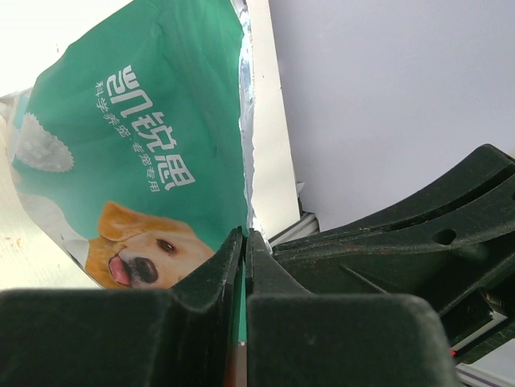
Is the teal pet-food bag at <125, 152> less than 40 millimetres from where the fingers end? Nope
